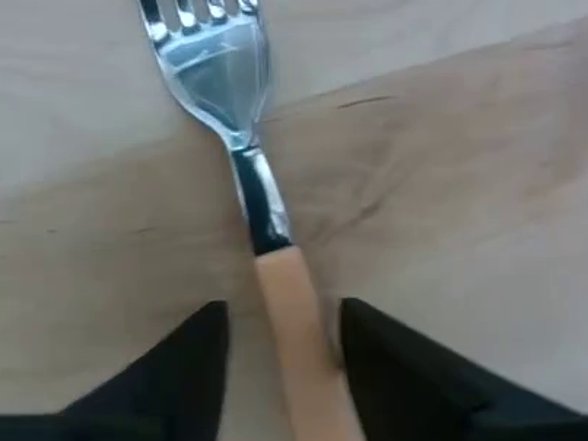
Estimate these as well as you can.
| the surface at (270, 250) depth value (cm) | 10.4 |
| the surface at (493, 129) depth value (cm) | 11.9 |
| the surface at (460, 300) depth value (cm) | 12.2 |
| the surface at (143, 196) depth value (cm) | 10.0 |
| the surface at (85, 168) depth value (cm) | 9.6 |
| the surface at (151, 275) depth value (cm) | 10.2 |
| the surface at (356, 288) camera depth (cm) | 11.5 |
